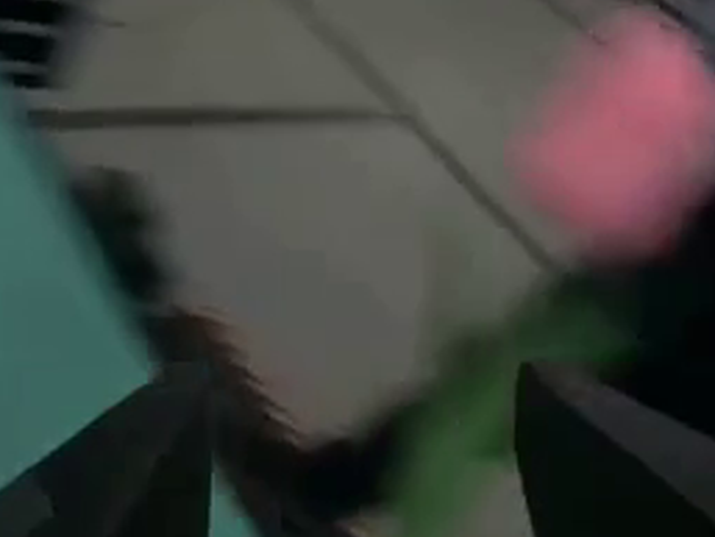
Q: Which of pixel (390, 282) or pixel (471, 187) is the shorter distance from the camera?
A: pixel (390, 282)
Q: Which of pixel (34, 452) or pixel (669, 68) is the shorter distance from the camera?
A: pixel (669, 68)
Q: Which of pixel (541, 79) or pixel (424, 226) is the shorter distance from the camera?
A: pixel (424, 226)
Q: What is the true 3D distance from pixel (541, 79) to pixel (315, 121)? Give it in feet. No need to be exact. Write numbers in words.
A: four feet
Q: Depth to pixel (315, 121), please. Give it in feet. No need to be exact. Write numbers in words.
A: eight feet
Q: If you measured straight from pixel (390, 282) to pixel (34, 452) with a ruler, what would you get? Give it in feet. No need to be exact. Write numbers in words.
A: six feet
